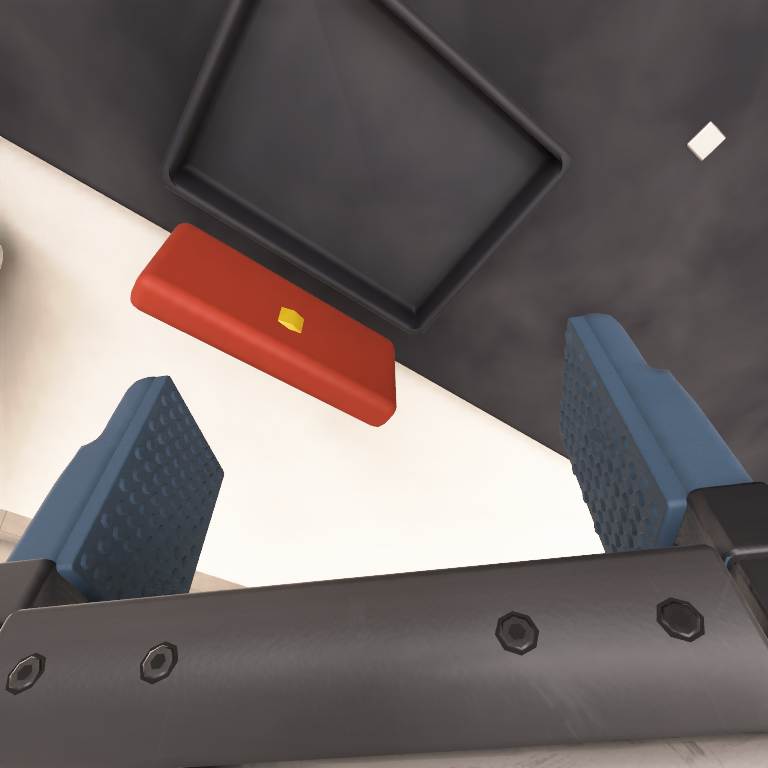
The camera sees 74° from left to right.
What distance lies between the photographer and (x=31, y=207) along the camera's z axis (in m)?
0.170

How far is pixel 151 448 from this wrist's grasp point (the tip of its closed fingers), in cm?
5.3

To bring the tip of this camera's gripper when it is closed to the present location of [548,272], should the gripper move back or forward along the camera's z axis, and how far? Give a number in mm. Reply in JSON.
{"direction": "forward", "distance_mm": 45}

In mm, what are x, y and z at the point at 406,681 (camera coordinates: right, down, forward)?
(2, 33, 56)

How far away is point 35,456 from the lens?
249mm

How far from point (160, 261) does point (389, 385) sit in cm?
6.2

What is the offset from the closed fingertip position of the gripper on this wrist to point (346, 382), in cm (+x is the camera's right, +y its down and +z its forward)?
(-0.7, -0.6, -0.6)

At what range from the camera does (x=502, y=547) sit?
303 millimetres

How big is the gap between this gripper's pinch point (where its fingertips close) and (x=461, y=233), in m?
0.064

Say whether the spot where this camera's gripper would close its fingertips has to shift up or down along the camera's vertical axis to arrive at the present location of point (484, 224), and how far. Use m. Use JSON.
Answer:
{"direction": "up", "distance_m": 0.054}

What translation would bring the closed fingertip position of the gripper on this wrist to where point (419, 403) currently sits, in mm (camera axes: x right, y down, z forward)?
(18, 3, 97)

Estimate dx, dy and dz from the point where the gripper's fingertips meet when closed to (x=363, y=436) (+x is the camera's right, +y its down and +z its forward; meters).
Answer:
(-0.007, 0.020, 0.111)

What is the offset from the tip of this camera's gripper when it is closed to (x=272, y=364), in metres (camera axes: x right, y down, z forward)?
(-0.024, -0.010, -0.012)

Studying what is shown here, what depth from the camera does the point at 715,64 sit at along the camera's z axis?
13.7cm

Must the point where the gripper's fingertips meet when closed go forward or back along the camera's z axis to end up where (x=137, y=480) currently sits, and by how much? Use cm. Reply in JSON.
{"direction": "back", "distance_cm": 2.6}

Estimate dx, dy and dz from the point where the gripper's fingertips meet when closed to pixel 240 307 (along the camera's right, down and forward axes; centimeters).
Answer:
(-3.1, -2.3, -1.4)

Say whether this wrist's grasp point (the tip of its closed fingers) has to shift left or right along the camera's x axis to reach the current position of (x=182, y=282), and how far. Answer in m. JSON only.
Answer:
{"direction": "left", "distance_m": 0.042}

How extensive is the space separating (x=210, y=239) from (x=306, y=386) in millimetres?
45

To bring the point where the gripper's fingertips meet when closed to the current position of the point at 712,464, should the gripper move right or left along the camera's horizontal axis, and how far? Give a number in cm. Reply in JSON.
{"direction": "right", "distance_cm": 5.3}

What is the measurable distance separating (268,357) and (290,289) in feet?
0.087
